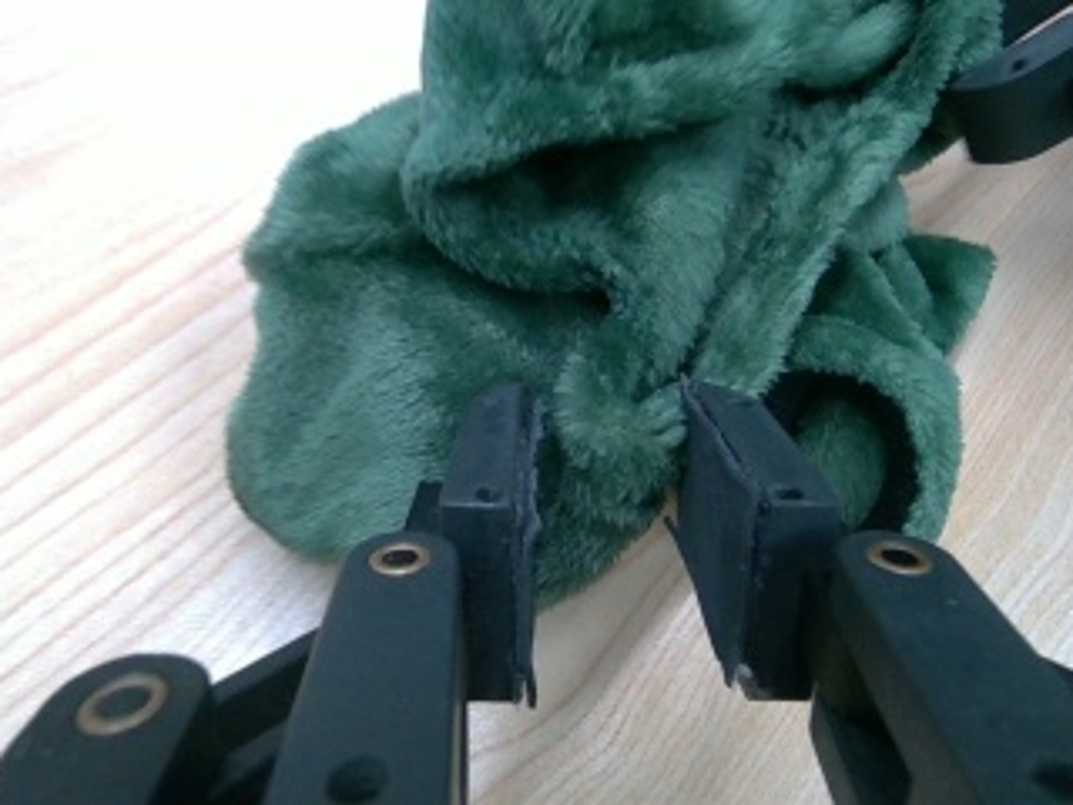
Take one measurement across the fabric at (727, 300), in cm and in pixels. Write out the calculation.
Real size: about 14.1 cm
Edge pixels: (259, 300), (980, 300)
Size in pixels = 980 - 259 = 721 px
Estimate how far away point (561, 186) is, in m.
0.128
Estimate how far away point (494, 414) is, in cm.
9.2
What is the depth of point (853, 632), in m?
0.066
